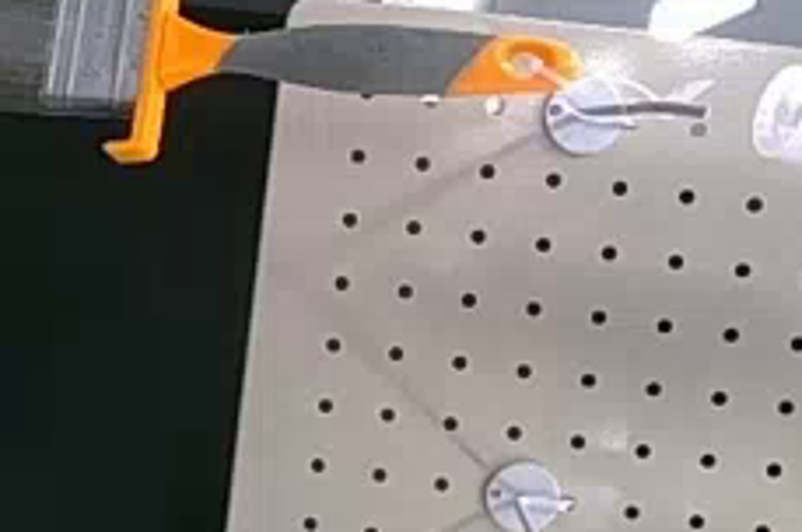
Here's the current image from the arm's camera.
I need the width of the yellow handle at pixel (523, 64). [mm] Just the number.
18
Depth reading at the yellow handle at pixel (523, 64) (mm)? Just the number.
247
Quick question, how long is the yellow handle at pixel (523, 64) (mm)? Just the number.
36
